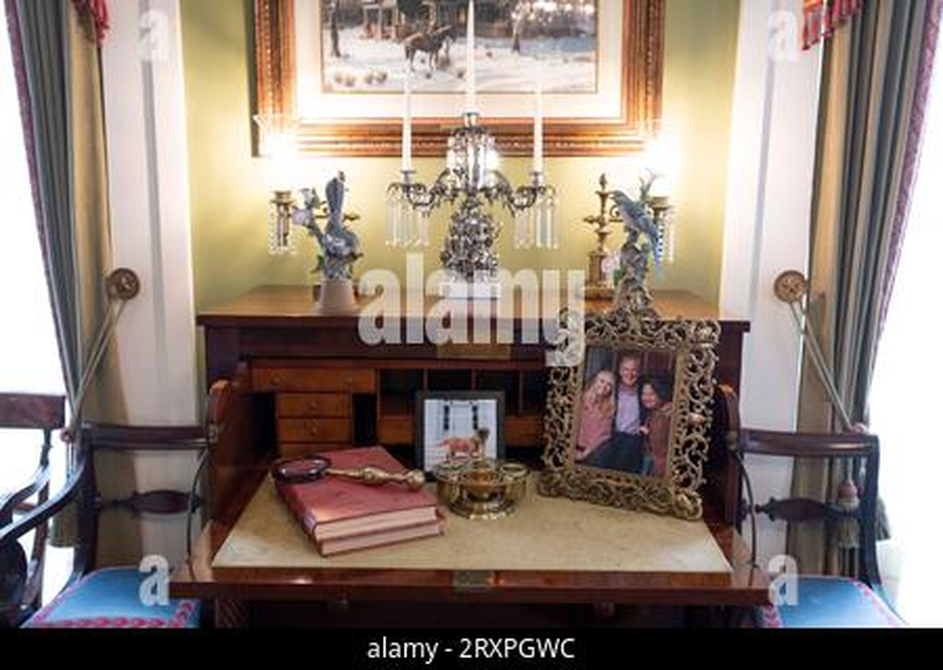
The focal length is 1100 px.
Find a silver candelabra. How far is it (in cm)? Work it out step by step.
Position in the image: (472, 208)
Opposite edges: (388, 202), (554, 212)
Span in pixels = √((554 - 388)² + (212 - 202)²) = 166 px
True span ≈ 31.4 cm
Distance = focal length · true span / span in pixels = 1100 · 31.4 / 166 = 208.1 cm
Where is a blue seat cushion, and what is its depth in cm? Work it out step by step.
Position in the image: (114, 606)
Opposite edges: (42, 608), (198, 606)
Span in pixels = √((198 - 42)² + (608 - 606)²) = 156 px
True span ≈ 28.4 cm
Distance = focal length · true span / span in pixels = 1100 · 28.4 / 156 = 200.3 cm
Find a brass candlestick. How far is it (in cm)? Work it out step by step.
Position in the image: (600, 250)
Opposite edges: (598, 298), (604, 174)
Span in pixels = √((604 - 598)² + (298 - 174)²) = 124 px
True span ≈ 25.1 cm
Distance = focal length · true span / span in pixels = 1100 · 25.1 / 124 = 222.7 cm
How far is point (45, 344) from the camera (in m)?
2.327
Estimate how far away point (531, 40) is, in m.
2.265
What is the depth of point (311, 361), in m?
2.020
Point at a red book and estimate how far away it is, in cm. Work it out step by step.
Position in the image: (361, 505)
Opposite edges: (281, 497), (436, 514)
Span in pixels = √((436 - 281)² + (514 - 497)²) = 156 px
True span ≈ 25.7 cm
Distance = focal length · true span / span in pixels = 1100 · 25.7 / 156 = 181.2 cm
